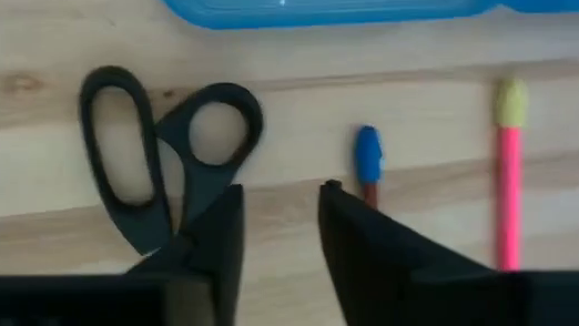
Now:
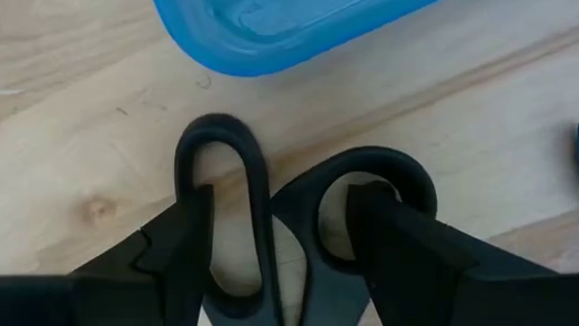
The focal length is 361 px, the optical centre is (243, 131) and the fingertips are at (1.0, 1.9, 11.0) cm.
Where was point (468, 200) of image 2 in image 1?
[282, 156]
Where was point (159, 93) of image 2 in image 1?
[113, 11]
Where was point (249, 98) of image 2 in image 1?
[181, 41]
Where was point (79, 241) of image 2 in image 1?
out of view
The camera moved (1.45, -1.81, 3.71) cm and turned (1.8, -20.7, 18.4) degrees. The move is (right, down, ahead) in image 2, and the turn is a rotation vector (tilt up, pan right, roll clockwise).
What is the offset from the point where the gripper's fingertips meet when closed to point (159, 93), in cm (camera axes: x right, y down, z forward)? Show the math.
In image 1: (113, 11)
Lens distortion: small
Without the rotation = (113, 11) rotated by (-1.8, 20.7, -18.4) degrees = (221, 55)
Parallax in x = 221 − 159 = 62 px
Pixels from centre = 221 − 243 = -22 px
Depth = (focal length × move right − pixels from centre × move ahead) ÷ parallax = (361 × 1.45 − (-22) × 3.71) ÷ 62 = (523.45 − (-81.62)) ÷ 62 = 605.07 ÷ 62 = 9.8 cm
Right of the camera = (x − centre x) × depth ÷ focal length = (159 − 243) × 9.8 ÷ 361 = -2.3 cm
Down from the camera = (y − centre y) × depth ÷ focal length = (93 − 131) × 9.8 ÷ 361 = -1.0 cm
From the fingertips = (right, down, depth) − fingertips = (-2.3, -1.0, 9.8) − (1.0, 1.9, 11.0) = (-3.3, -2.9, -1.2) cm
Would the fingertips close on that exact spot? no
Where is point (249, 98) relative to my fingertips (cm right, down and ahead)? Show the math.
In image 1: (181, 41)
Lens distortion: small
Without the rotation = (181, 41) rotated by (-1.8, 20.7, -18.4) degrees = (287, 57)
Parallax in y = 57 − 98 = -41 px
Pixels from centre = 57 − 131 = -74 px
Depth = (focal length × move down − pixels from centre × move ahead) ÷ parallax = (361 × (-1.81) − (-74) × 3.71) ÷ (-41) = (-653.41 − (-274.54)) ÷ (-41) = -378.87 ÷ (-41) = 9.2 cm
Right of the camera = (x − centre x) × depth ÷ focal length = (249 − 243) × 9.2 ÷ 361 = 0.2 cm
Down from the camera = (y − centre y) × depth ÷ focal length = (98 − 131) × 9.2 ÷ 361 = -0.8 cm
From the fingertips = (right, down, depth) − fingertips = (0.2, -0.8, 9.2) − (1.0, 1.9, 11.0) = (-0.8, -2.7, -1.8) cm
Would the fingertips close on that exact spot? no
